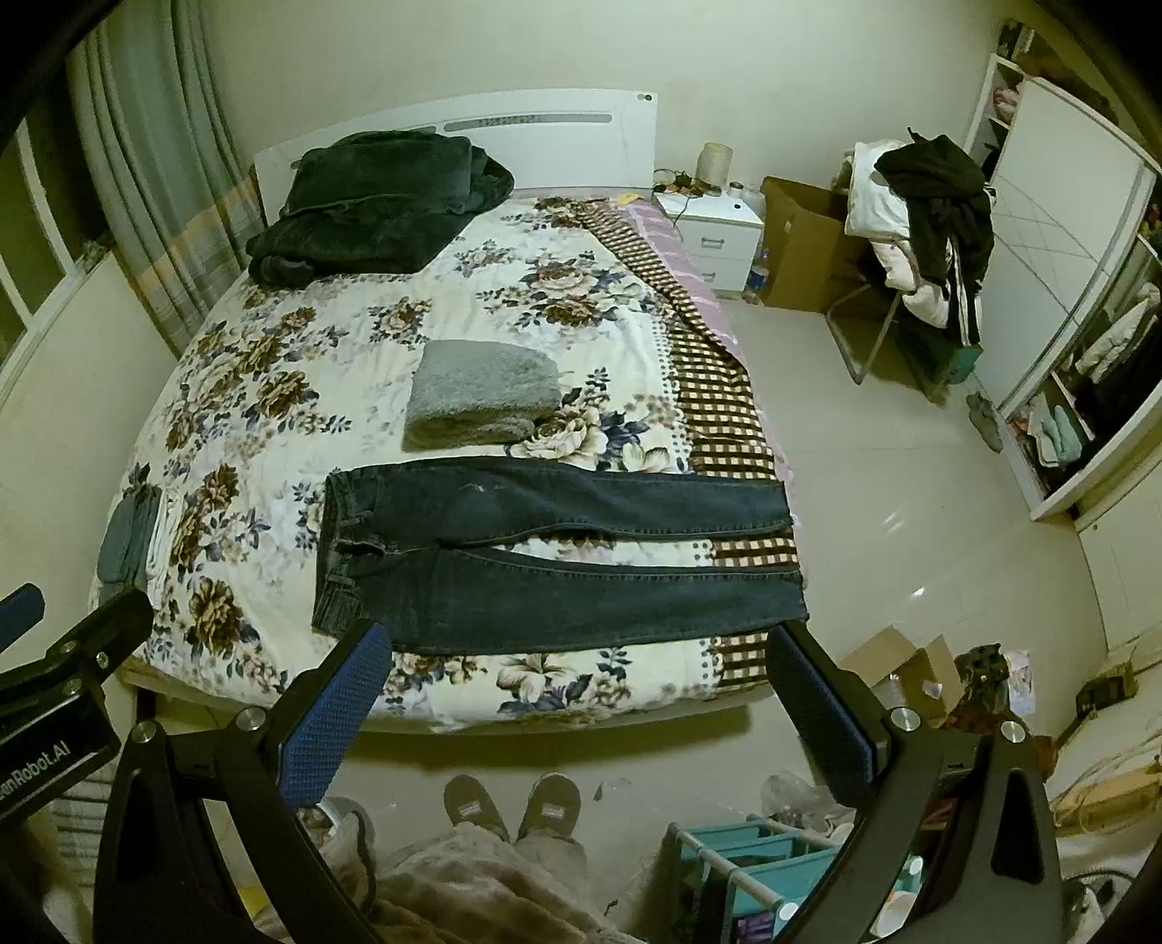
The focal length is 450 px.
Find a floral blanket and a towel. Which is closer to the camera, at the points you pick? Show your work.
Floral blanket: at (292, 385), depth ≈ 93.8 cm
Towel: at (473, 391), depth ≈ 81.7 cm
Comparison: 81.7 < 93.8
Closer to the camera: towel
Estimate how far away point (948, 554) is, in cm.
128.8
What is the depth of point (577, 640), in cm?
70.4
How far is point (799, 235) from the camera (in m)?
1.51
